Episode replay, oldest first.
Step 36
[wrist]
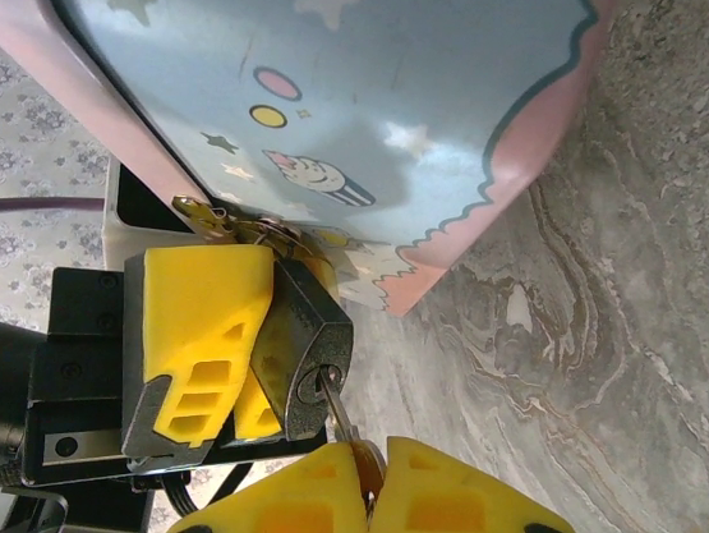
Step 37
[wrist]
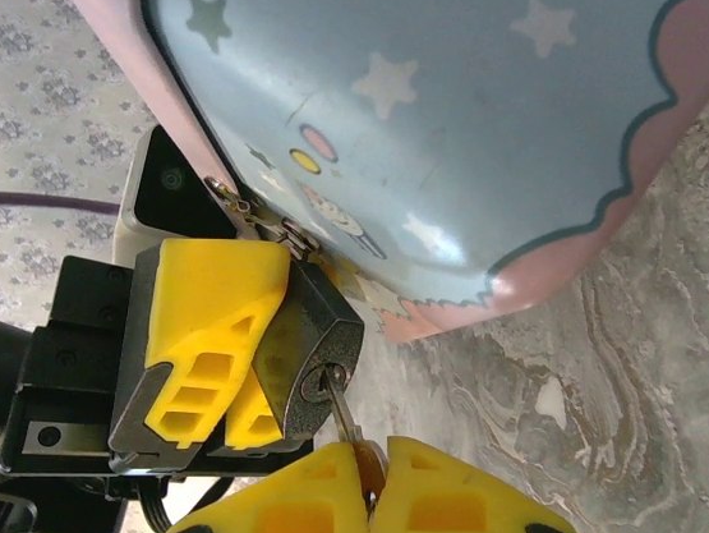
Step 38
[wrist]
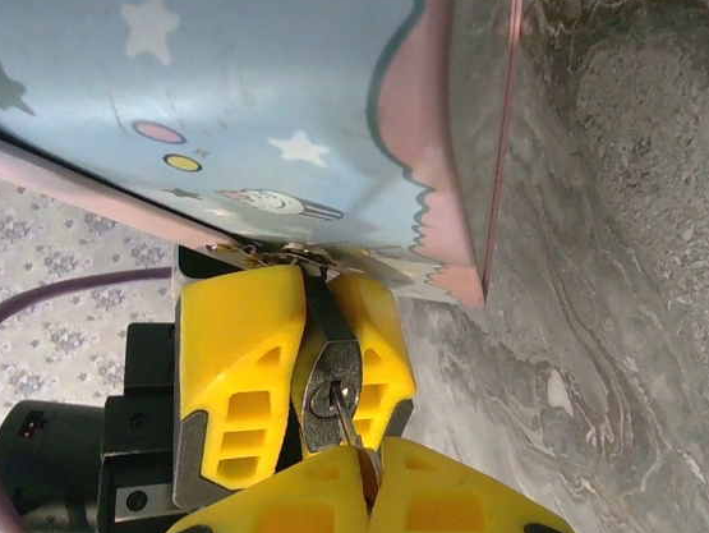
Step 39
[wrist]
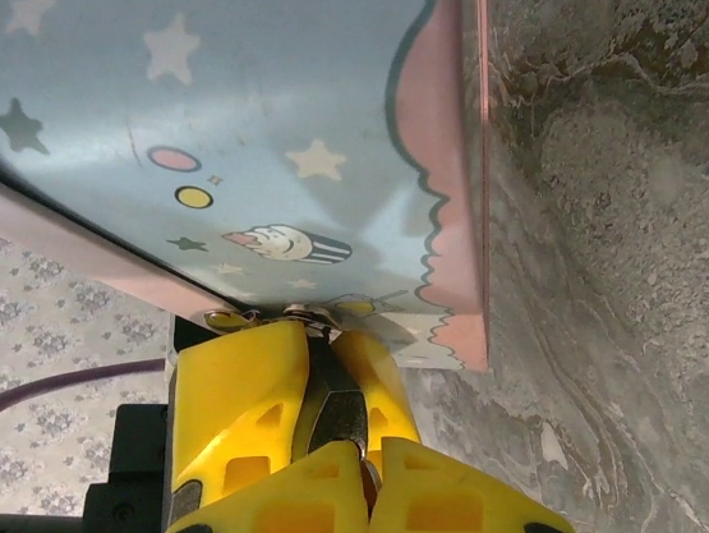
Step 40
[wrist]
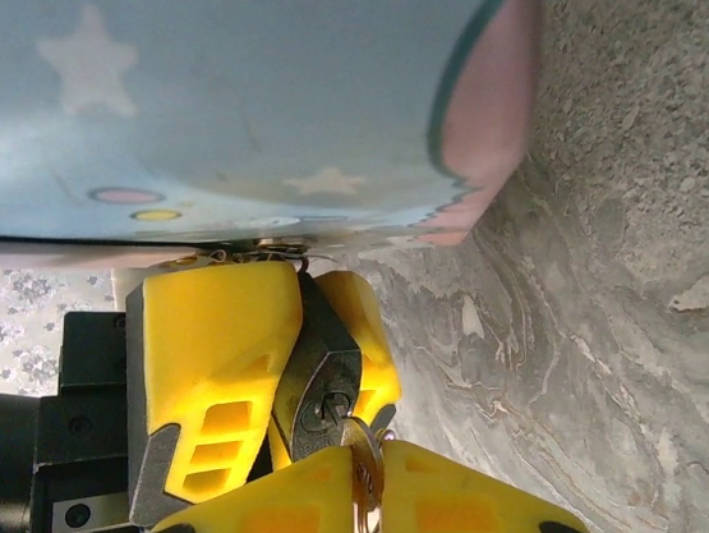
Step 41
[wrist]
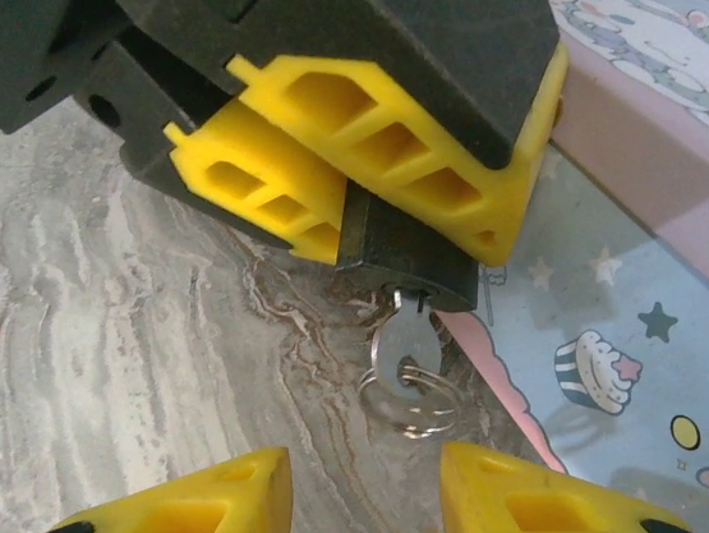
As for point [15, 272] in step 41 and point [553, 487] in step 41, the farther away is point [15, 272] in step 41.
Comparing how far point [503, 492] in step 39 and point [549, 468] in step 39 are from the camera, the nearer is point [503, 492] in step 39.
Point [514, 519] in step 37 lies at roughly 6.2cm from the camera.
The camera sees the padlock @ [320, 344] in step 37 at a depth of 10.5cm.
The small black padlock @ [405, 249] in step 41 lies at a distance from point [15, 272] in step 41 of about 13.2cm.
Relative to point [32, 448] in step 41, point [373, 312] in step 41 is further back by 4.1cm.
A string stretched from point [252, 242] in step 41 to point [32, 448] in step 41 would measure 8.8cm.
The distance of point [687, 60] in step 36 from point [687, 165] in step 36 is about 2.4cm.
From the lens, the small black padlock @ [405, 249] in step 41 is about 8.8cm away.
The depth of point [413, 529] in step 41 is 13.1cm.
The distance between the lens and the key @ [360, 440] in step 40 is 8.6cm.
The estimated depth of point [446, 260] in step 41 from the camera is 9.3cm.
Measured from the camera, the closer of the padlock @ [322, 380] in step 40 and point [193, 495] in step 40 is the padlock @ [322, 380] in step 40.
